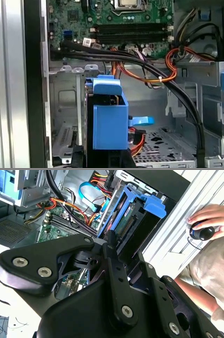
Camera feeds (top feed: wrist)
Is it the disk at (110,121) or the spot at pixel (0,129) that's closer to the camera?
disk at (110,121)
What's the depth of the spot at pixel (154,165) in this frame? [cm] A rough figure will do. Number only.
29
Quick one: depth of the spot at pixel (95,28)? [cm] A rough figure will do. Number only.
41
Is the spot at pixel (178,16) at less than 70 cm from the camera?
Yes
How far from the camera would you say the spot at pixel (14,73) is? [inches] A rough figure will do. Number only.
17
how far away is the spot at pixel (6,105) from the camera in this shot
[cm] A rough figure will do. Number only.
42
